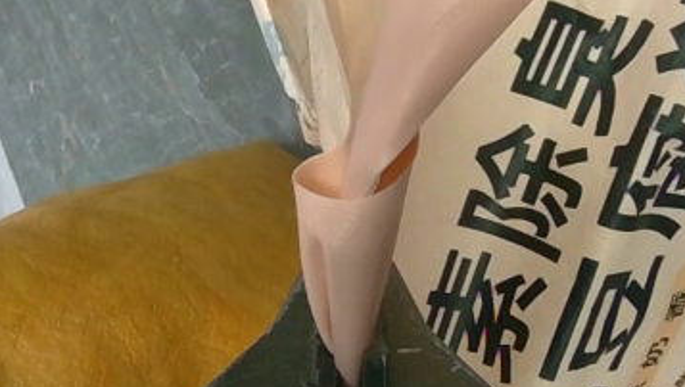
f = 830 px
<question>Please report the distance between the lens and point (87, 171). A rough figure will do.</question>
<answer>23 inches</answer>
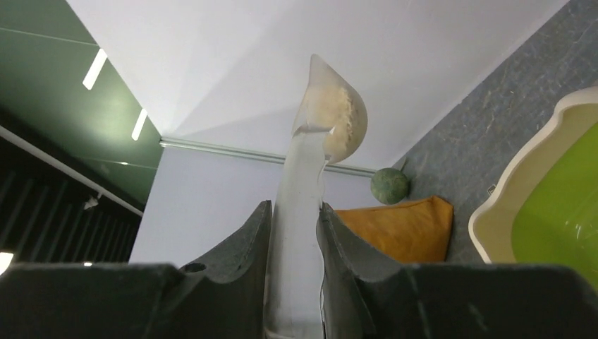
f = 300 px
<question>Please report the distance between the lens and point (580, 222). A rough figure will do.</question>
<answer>16 inches</answer>
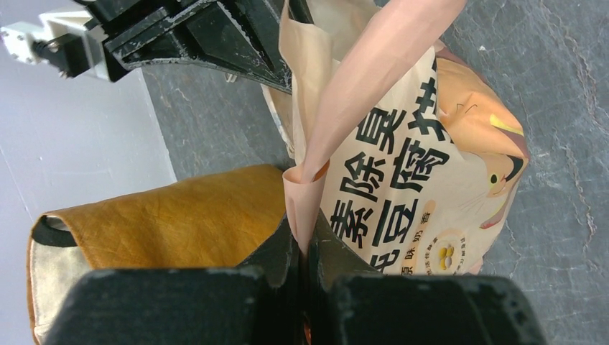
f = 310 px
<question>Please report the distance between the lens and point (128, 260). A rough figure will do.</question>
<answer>6 inches</answer>
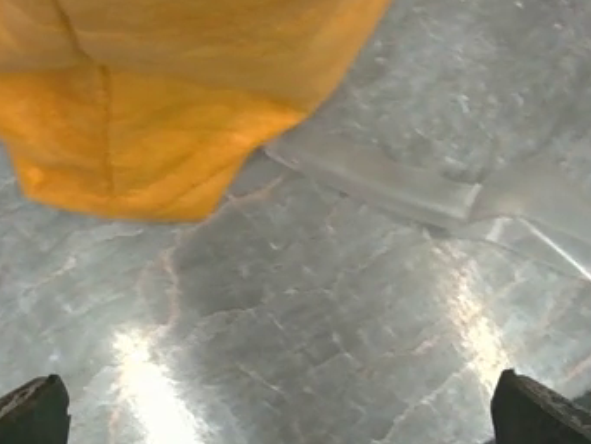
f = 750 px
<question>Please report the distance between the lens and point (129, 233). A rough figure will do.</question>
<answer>16 inches</answer>
